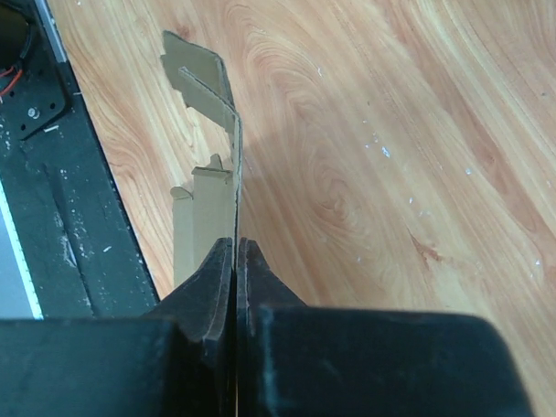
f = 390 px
### Please report the distance between the lens and the spot at [535, 304].
26.2 cm

### Camera distance of the spot at [40, 159]?
35.5 cm

### how about the spot at [241, 41], is it farther than 18 cm from the camera
yep

### Estimate the camera's range to the spot at [474, 149].
27.5 cm

